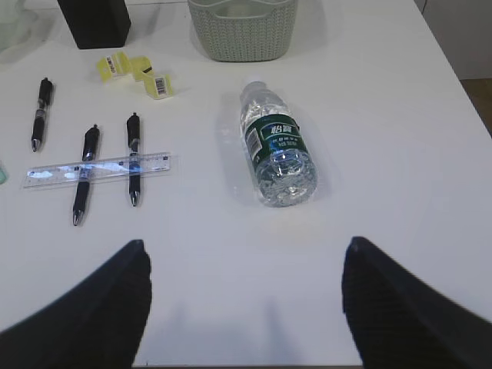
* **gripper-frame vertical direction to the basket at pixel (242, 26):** Up.
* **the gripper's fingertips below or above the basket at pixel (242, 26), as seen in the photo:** Below.
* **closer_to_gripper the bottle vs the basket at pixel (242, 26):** The bottle.
